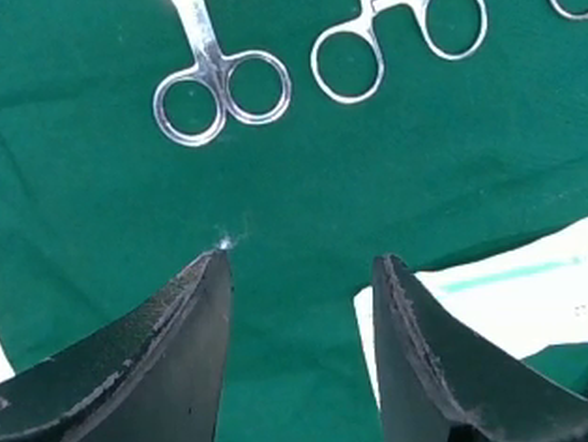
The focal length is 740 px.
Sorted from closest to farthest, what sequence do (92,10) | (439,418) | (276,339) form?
(439,418)
(92,10)
(276,339)

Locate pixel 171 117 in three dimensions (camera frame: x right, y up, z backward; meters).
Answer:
(-0.047, 0.040, -0.282)

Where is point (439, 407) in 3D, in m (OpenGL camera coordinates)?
(0.015, -0.019, -0.074)

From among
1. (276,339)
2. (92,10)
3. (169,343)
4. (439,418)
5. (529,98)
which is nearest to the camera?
(439,418)

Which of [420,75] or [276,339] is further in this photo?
[276,339]

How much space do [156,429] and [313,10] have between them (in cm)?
21.5

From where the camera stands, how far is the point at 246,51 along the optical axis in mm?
278

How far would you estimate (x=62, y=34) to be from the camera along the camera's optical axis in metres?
0.270

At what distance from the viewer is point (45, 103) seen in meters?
0.277

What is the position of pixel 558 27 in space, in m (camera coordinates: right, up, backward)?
(0.106, 0.077, -0.284)

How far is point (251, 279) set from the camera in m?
0.303

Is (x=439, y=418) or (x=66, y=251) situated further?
(x=66, y=251)

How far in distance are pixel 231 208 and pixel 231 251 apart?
0.018 meters

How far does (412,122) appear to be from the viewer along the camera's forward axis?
11.44 inches

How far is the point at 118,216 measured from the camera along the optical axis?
291mm

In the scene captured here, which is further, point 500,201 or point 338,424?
point 338,424

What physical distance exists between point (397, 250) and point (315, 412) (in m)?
0.081

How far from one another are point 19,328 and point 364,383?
14.4 cm

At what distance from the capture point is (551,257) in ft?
1.018

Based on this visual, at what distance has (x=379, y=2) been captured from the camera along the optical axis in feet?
0.905

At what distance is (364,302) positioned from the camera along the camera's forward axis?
1.008 ft

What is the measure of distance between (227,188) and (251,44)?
0.186 feet

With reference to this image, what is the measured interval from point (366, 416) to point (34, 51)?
203 millimetres
